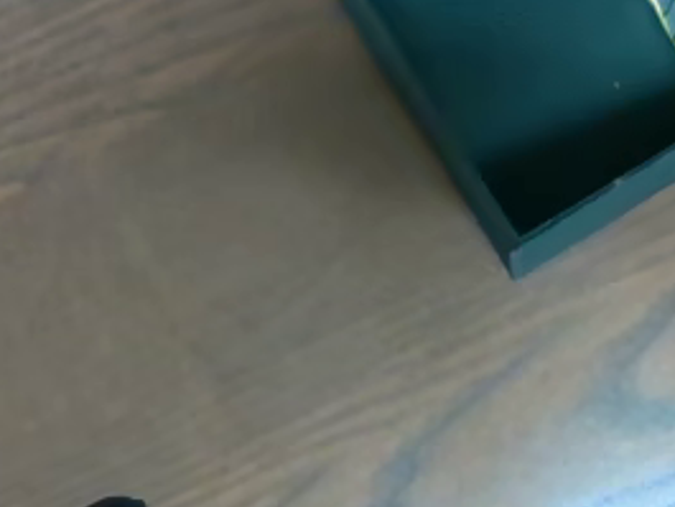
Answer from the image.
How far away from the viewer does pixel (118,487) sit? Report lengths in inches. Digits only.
15.4
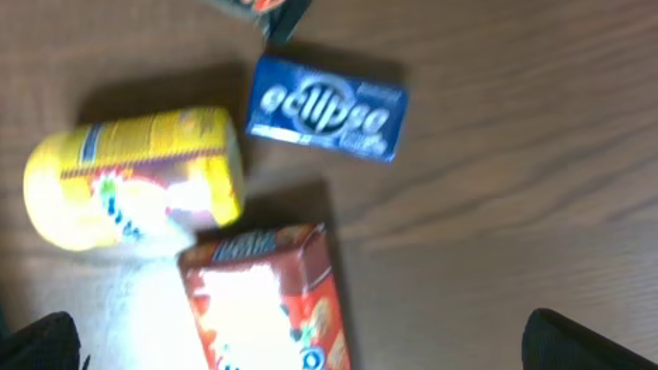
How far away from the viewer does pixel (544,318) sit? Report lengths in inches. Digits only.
3.6
